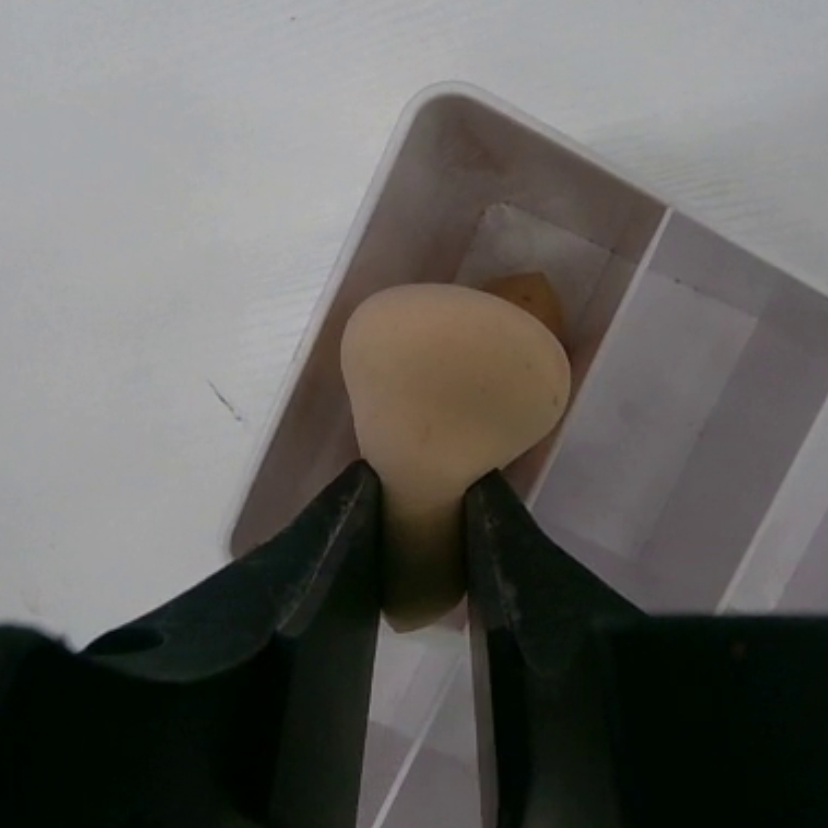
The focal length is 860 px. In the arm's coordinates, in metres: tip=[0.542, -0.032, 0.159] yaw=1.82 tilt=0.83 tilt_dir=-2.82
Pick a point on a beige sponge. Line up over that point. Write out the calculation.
Beige sponge: pixel (451, 383)
Going straight down, the gripper lands at: (427, 481)
Gap right in the picture ≈ 0.006 m
Gap up in the picture ≈ 0.018 m
Picture right, in the arm's axes = (cos(yaw), sin(yaw)) = (cos(1.82), sin(1.82)) = (-0.247, 0.969)
Picture up, in the arm's axes = (-sin(yaw), cos(yaw)) = (-0.969, -0.247)
Move = gap right * picture right + gap up * picture up = 0.006 * (-0.247, 0.969) + 0.018 * (-0.969, -0.247) = (-0.019, 0.001) m
Target = tip + move = (0.542, -0.032) + (-0.019, 0.001) = (0.523, -0.031) m
Length of the move = sqrt((-0.019)^2 + 0.001^2) = 0.019 m
Lined up before the move (within 0.02 m)? 0.019 < 0.02, so yes
